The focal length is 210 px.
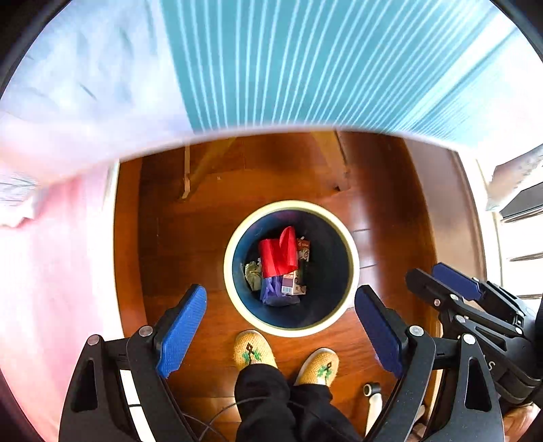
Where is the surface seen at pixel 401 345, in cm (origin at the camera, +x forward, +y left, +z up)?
(6.1, -4.7, -4.3)

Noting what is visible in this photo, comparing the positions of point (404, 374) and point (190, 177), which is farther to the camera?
point (190, 177)

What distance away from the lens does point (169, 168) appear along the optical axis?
1.987 feet

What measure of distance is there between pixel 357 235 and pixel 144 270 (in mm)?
674

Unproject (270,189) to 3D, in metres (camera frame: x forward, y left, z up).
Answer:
(0.633, 0.024, 0.131)

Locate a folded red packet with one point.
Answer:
(275, 253)

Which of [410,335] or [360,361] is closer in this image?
[410,335]

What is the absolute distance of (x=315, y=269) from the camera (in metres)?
0.47

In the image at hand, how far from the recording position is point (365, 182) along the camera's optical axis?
0.68 metres

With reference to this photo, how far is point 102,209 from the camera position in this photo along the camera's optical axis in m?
0.24

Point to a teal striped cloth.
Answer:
[305,68]

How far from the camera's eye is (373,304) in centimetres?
8.7

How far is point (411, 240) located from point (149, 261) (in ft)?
2.93

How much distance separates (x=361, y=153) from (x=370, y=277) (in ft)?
1.48

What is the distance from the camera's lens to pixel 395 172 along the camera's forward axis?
71.6 centimetres

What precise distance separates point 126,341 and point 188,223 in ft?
1.84

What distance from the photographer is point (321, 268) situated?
1.507 feet

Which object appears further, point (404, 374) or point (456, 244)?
point (456, 244)

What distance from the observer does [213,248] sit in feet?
1.90
